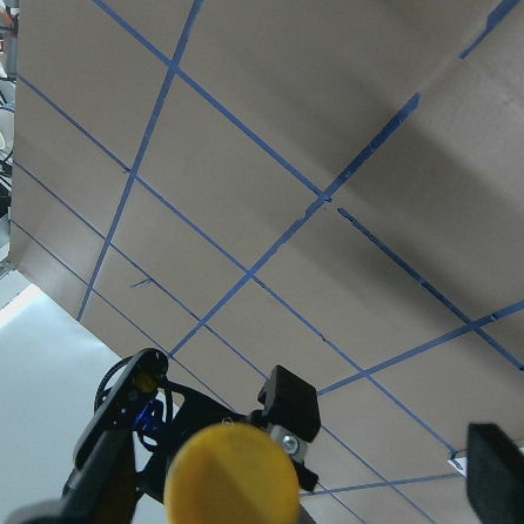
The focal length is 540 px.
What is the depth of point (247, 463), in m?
0.163
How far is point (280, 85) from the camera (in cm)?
58.2
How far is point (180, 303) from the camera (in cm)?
104.3
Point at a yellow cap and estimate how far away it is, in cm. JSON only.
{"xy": [229, 476], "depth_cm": 16.1}
